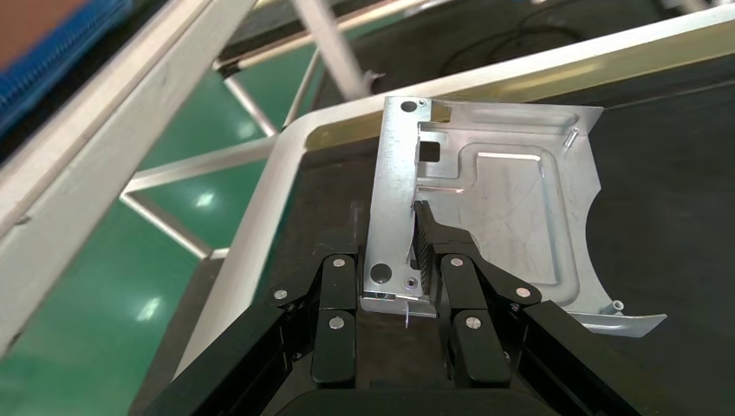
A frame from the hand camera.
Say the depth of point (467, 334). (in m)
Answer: about 0.090 m
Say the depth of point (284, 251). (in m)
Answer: about 0.363 m
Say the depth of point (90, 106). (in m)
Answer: about 0.191 m
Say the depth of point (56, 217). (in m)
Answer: about 0.170 m
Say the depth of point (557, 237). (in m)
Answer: about 0.180 m
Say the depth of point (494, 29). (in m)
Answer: about 1.220 m
